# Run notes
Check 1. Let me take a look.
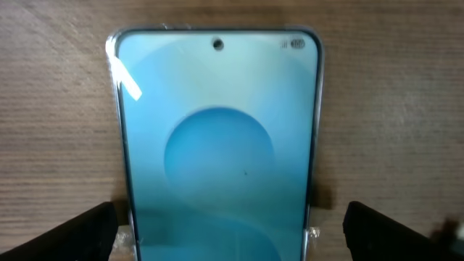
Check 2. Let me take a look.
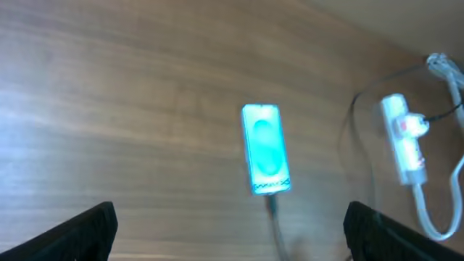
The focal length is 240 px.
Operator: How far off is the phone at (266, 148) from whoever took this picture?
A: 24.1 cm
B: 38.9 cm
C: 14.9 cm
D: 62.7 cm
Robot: B: 38.9 cm
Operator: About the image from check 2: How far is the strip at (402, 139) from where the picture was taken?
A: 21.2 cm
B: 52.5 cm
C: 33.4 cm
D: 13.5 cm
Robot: B: 52.5 cm
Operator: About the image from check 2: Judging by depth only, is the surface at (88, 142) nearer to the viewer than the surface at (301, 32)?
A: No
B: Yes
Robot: B: Yes
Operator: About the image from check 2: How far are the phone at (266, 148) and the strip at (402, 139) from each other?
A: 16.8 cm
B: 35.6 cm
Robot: B: 35.6 cm
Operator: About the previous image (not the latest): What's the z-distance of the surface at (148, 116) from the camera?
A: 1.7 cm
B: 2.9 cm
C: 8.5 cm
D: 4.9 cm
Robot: C: 8.5 cm
